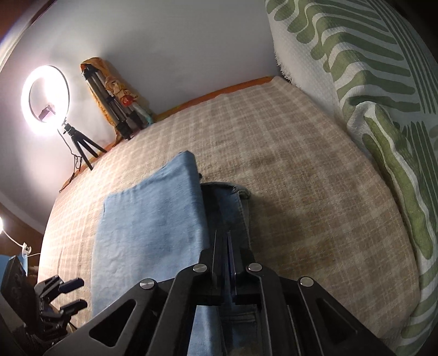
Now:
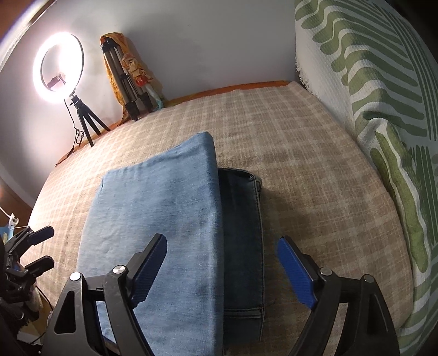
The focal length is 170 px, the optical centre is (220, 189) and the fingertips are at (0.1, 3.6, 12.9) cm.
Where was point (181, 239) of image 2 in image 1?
[174, 255]
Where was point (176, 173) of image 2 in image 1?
[164, 194]
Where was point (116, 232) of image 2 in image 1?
[121, 252]
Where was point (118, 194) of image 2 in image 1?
[118, 217]
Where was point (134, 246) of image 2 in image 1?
[137, 264]
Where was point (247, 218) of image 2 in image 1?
[234, 229]
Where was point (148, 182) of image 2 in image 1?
[143, 204]
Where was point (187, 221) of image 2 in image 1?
[179, 239]
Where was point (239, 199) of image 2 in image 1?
[225, 212]
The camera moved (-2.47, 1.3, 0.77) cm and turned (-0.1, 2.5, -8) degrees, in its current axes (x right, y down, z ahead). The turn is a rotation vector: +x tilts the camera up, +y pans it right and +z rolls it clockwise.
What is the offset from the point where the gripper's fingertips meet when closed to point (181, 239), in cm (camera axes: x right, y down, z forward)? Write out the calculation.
In image 1: (174, 255)
Lens distortion: too large to triangulate
Estimated depth ≈ 14.4 cm
Right of the camera ≈ -3.5 cm
Down from the camera ≈ 4.4 cm
Offset = (right, down, depth) − fingertips = (-3.5, 4.4, 14.4) − (0.1, 3.6, 12.9) = (-3.6, 0.8, 1.5) cm
Between the fingers? maybe
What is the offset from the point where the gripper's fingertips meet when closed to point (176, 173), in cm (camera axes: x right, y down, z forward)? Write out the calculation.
In image 1: (164, 194)
Lens distortion: small
With the camera's turn undone = (164, 194) rotated by (0.1, -2.5, 8) degrees = (156, 185)
Shift in x = 156 − 176 = -20 px
Pixels from centre = 156 − 220 = -64 px
Depth = (focal length × move right − pixels from centre × move ahead) ÷ shift = (170 × (-2.47) − (-64) × 0.77) ÷ (-20) = (-419.9 − (-49.28)) ÷ (-20) = -370.62 ÷ (-20) = 18.5 cm
Right of the camera ≈ -5.0 cm
Down from the camera ≈ -1.9 cm
Offset = (right, down, depth) − fingertips = (-5.0, -1.9, 18.5) − (0.1, 3.6, 12.9) = (-5.1, -5.5, 5.6) cm
Between the fingers? no
